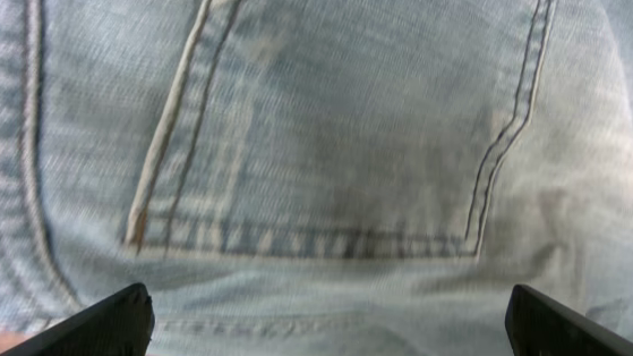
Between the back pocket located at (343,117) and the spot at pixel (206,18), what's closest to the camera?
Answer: The spot at pixel (206,18)
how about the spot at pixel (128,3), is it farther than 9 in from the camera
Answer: No
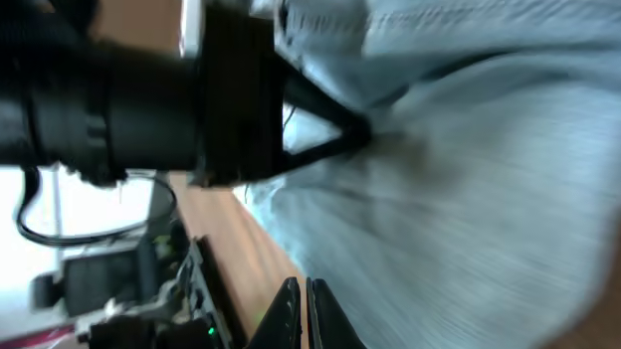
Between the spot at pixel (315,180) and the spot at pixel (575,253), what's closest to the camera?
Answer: The spot at pixel (575,253)
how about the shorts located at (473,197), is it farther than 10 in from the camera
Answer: No
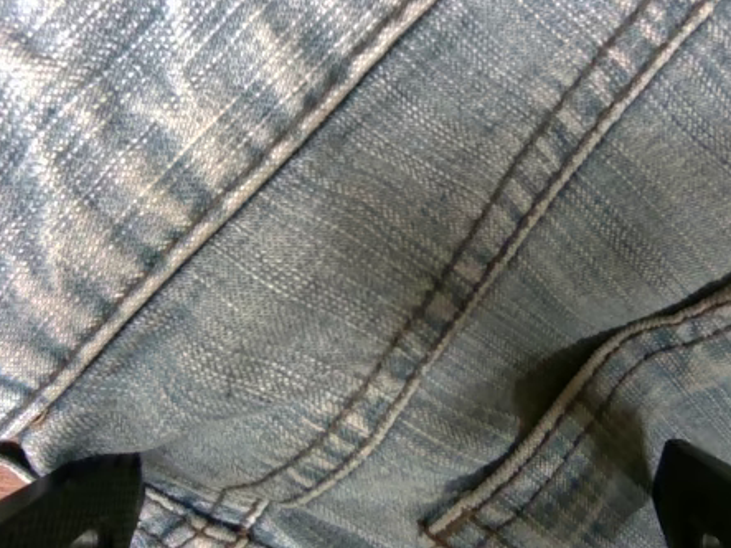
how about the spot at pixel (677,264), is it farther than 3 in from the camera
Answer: Yes
